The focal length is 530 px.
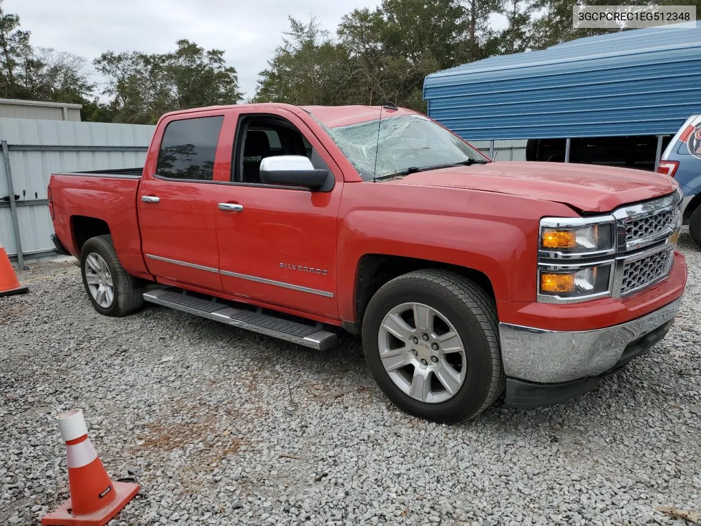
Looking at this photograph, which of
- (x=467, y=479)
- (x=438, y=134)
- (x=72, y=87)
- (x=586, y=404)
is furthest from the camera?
(x=72, y=87)

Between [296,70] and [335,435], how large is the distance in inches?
1337

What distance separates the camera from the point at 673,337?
13.6 feet

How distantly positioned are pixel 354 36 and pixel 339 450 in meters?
34.9

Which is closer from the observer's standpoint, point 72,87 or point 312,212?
point 312,212

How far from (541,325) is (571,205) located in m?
0.58

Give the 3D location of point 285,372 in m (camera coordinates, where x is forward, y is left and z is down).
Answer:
(3.88, 0.48, 0.80)

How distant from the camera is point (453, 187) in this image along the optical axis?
9.30ft

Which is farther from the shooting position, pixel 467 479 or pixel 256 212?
pixel 256 212

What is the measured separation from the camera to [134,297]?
524cm

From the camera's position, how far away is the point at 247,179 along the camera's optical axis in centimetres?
409

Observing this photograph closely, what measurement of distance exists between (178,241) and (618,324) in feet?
10.5

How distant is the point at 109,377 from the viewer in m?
3.92

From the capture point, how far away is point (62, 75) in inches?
1694

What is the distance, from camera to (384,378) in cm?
318

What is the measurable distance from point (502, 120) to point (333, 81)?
23.3 metres

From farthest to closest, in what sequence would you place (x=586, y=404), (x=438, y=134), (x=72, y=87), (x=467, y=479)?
(x=72, y=87) > (x=438, y=134) > (x=586, y=404) > (x=467, y=479)

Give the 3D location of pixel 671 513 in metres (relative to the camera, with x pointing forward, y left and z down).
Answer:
(2.30, -1.39, 1.08)

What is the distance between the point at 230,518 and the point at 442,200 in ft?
6.06

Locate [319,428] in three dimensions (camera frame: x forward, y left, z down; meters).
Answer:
(3.12, 0.18, 0.97)

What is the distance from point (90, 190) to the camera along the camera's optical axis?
5.11 meters

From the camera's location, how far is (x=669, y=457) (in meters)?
2.70

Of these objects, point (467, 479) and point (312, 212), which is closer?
point (467, 479)
